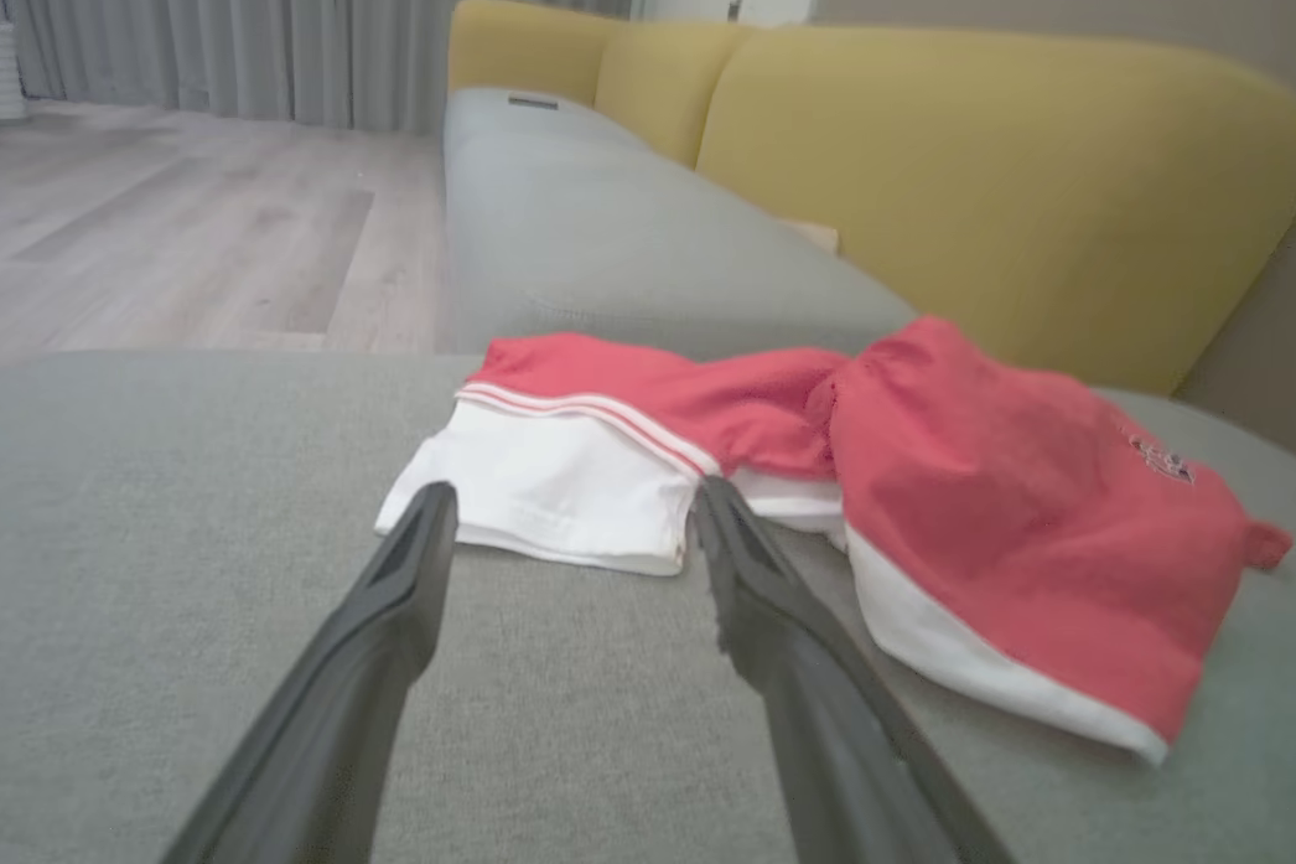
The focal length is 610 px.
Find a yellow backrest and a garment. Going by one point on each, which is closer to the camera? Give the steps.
Yellow backrest: at (1055, 177), depth ≈ 65.6 cm
Garment: at (1050, 546), depth ≈ 25.7 cm
Comparison: 25.7 < 65.6
Answer: garment
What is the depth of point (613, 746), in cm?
19.0
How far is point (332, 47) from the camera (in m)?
3.047
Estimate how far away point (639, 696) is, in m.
0.205
